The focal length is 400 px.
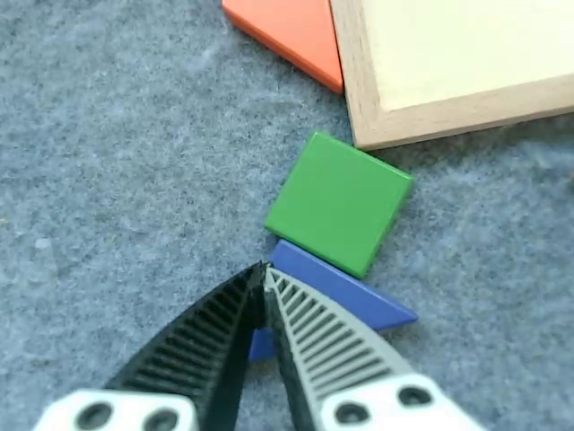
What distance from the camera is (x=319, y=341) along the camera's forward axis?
0.303 feet

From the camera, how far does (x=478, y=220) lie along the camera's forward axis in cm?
12.9

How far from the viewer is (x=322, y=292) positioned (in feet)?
0.402

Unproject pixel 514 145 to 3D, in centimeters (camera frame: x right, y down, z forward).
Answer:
(7.2, -2.2, 12.9)

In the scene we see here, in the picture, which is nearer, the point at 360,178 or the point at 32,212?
the point at 360,178

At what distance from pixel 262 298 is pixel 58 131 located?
3.92 inches

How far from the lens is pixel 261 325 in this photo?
4.70 inches

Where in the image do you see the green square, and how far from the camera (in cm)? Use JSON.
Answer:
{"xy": [339, 203], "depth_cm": 12.5}

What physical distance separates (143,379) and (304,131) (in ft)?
0.295

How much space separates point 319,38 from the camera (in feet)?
0.427

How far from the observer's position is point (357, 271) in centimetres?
12.3

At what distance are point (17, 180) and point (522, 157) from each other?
0.576 ft

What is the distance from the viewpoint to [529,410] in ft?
0.404

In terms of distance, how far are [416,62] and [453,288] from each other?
74mm

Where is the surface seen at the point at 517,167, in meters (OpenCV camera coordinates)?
(0.073, -0.015, 0.128)

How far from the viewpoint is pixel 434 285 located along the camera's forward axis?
0.129 m
